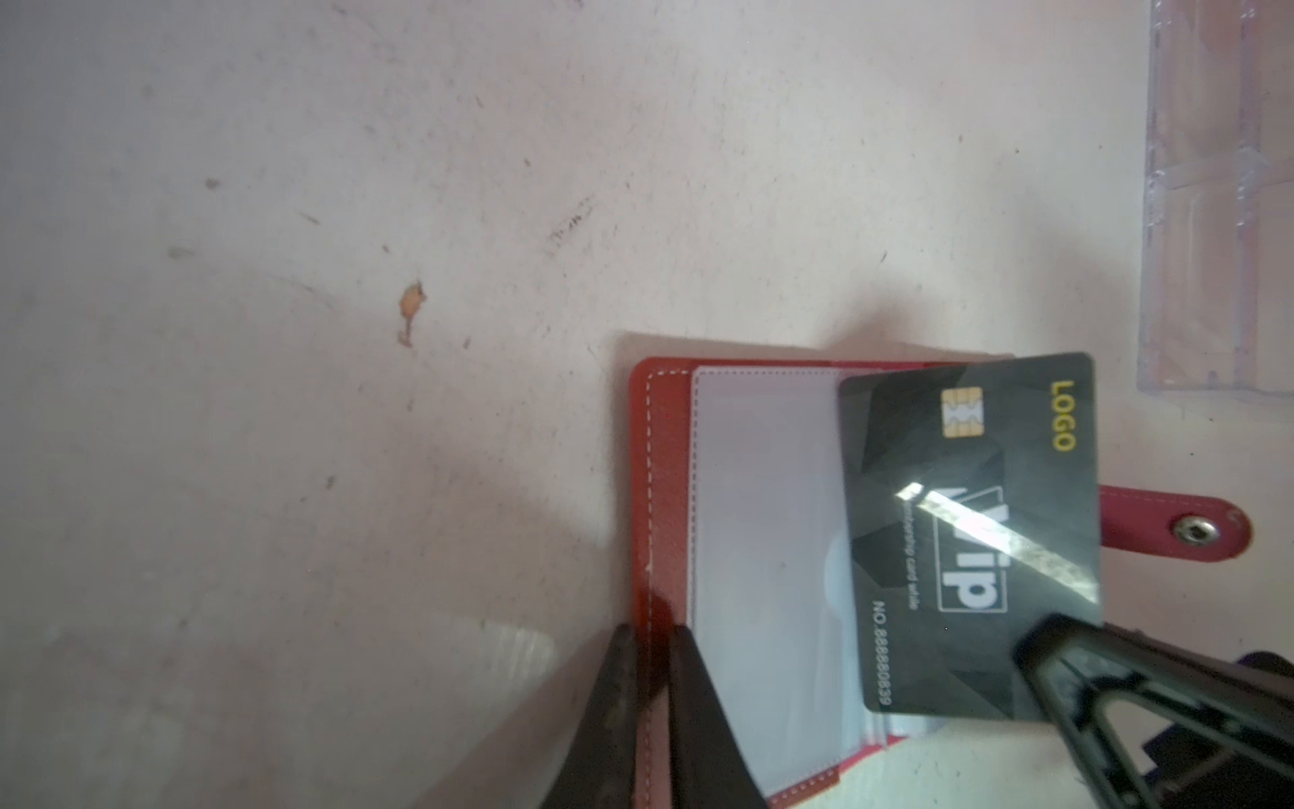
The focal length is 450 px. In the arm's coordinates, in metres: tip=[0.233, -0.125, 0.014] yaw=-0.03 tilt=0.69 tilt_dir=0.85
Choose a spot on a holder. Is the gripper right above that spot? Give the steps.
Holder: at (762, 526)
Going straight down, the gripper lands at: (641, 645)
Gap right in the picture ≈ 0.028 m
Gap up in the picture ≈ 0.023 m
Picture right, in the arm's axes = (cos(yaw), sin(yaw)) = (cos(-0.03), sin(-0.03)) = (1.000, -0.030)
Picture up, in the arm's axes = (-sin(yaw), cos(yaw)) = (0.030, 1.000)
Move = gap right * picture right + gap up * picture up = 0.028 * (1.000, -0.030) + 0.023 * (0.030, 1.000) = (0.029, 0.022) m
Goal = tip + move = (0.233, -0.125) + (0.029, 0.022) = (0.262, -0.103) m
Distance to move = sqrt(0.029^2 + 0.022^2) = 0.036 m
Lined up (within 0.02 m)? 0.036 >= 0.02, so no
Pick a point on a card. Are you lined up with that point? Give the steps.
Card: at (974, 538)
Going straight down, the gripper lands at: (641, 645)
Gap right in the picture ≈ 0.080 m
Gap up in the picture ≈ 0.017 m
Picture right, in the arm's axes = (cos(yaw), sin(yaw)) = (cos(-0.03), sin(-0.03)) = (1.000, -0.030)
Picture up, in the arm's axes = (-sin(yaw), cos(yaw)) = (0.030, 1.000)
Move = gap right * picture right + gap up * picture up = 0.080 * (1.000, -0.030) + 0.017 * (0.030, 1.000) = (0.081, 0.015) m
Goal = tip + move = (0.233, -0.125) + (0.081, 0.015) = (0.314, -0.110) m
Distance to move = sqrt(0.081^2 + 0.015^2) = 0.082 m
Lined up (within 0.02 m)? 0.082 >= 0.02, so no
